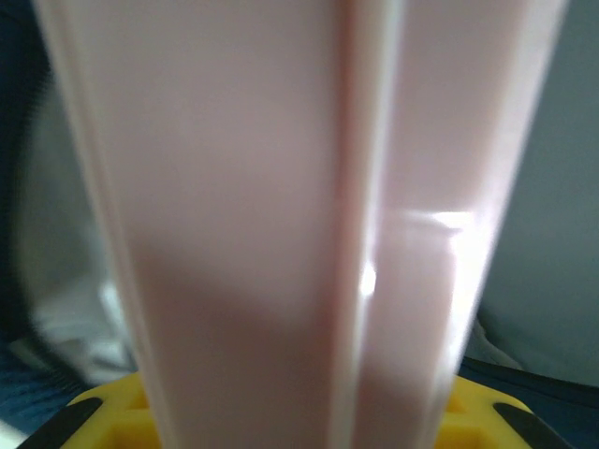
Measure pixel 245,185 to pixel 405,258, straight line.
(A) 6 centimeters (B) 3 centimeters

(B)

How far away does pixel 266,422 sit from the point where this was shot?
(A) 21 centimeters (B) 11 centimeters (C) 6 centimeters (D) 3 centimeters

(C)

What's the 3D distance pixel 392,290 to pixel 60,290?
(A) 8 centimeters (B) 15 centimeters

(B)

